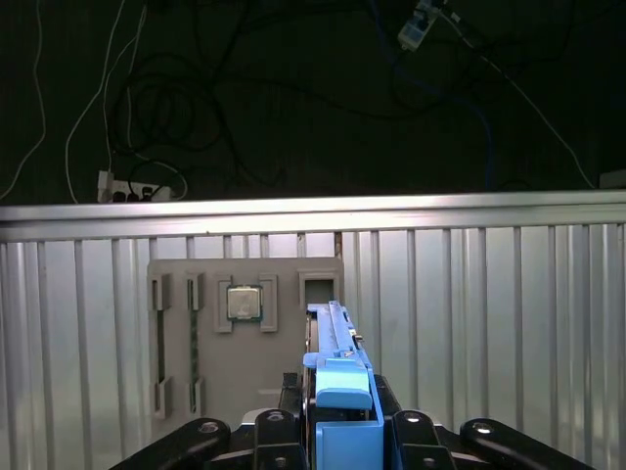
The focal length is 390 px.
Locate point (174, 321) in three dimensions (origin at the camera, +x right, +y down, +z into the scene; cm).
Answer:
(-14.5, 8.5, 40.4)

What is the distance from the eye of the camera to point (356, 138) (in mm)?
1254

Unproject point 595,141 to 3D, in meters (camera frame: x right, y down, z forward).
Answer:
(0.948, -0.332, 1.286)

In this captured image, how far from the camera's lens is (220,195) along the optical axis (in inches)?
48.93

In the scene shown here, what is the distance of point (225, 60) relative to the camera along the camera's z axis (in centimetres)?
122.9

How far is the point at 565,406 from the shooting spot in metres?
0.435

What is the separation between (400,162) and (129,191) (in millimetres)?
870

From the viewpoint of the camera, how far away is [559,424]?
1.429 feet

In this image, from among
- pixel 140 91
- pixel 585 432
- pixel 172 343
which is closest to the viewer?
pixel 172 343

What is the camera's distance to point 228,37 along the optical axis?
122.6 cm

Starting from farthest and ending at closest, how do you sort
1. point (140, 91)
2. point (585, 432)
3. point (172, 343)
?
point (140, 91), point (585, 432), point (172, 343)

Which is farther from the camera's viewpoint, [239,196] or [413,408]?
[239,196]

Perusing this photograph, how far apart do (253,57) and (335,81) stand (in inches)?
10.66

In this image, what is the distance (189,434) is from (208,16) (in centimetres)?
139.1

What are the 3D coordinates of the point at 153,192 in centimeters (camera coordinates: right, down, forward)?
(-50.6, -15.1, 121.8)

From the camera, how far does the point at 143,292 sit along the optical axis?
0.415 meters

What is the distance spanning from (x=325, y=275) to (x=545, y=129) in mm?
1243

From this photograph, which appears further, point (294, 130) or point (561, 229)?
point (294, 130)

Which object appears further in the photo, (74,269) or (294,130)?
(294,130)

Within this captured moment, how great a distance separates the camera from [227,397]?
0.410 meters

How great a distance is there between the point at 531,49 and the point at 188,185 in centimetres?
121.1

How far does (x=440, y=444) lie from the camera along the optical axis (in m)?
0.107

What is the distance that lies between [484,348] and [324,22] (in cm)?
115.5
